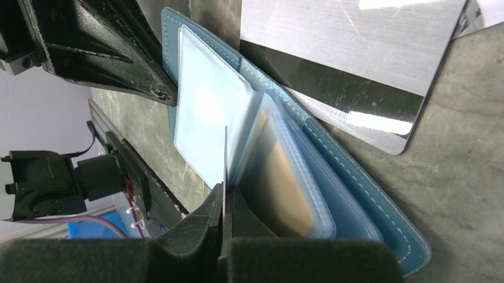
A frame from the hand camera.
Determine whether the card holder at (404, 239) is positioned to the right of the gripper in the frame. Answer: yep
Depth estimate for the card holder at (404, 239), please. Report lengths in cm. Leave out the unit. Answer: 8.6
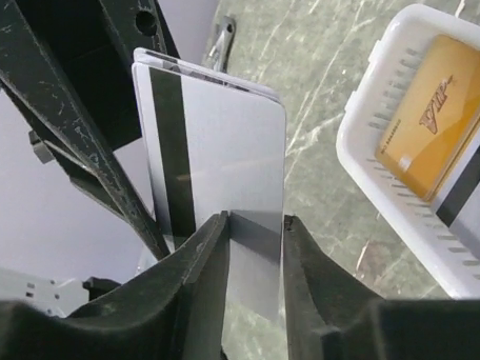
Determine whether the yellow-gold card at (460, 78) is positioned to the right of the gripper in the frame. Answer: yep
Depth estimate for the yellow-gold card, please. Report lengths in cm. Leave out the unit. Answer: 25.2
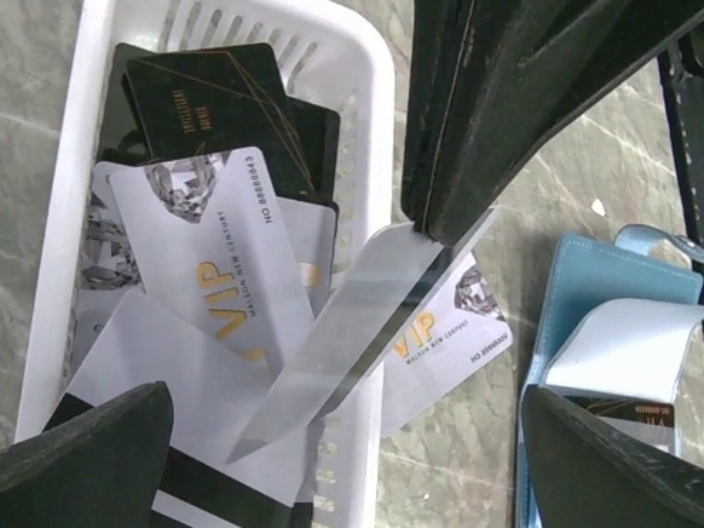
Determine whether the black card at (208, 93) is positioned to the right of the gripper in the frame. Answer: nope
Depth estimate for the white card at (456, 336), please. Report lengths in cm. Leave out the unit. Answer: 28.0
